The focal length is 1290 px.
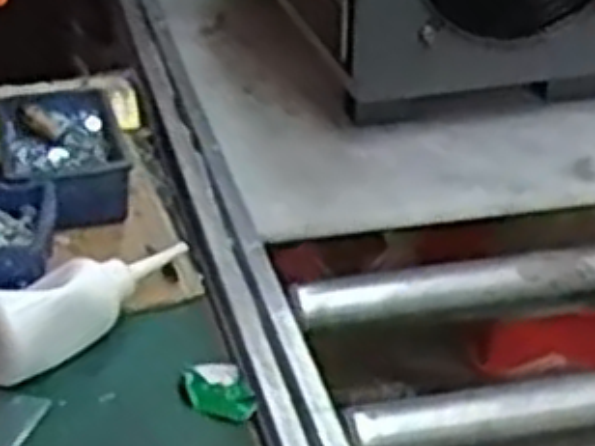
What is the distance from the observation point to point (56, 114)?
3.399ft

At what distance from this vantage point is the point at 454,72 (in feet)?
3.729

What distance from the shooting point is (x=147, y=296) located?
34.43 inches

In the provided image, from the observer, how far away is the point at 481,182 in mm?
1094

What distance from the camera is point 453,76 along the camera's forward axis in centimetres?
113.9

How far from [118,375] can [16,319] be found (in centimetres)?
7.5

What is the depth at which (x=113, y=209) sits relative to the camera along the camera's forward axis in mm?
964

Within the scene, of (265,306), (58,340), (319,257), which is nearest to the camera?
(58,340)

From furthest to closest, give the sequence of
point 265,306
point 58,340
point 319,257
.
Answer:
point 319,257
point 265,306
point 58,340

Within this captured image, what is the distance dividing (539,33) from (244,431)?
532mm

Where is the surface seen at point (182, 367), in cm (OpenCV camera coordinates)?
(-7.3, 9.2, 81.5)

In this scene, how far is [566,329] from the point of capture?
119.7cm

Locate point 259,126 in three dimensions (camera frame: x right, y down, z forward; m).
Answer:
(-0.035, -0.090, 1.201)

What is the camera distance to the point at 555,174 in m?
1.102

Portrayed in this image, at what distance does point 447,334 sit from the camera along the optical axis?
46.19 inches

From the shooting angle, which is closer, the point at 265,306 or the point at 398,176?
the point at 265,306

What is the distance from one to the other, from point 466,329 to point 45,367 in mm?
484

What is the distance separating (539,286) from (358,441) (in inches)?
9.26

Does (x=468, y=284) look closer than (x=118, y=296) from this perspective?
No

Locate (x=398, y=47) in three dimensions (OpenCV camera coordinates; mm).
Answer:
(86, -150, 1115)

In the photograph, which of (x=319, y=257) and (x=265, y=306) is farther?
(x=319, y=257)

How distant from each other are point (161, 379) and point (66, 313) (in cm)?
7.6

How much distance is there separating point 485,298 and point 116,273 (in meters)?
0.293
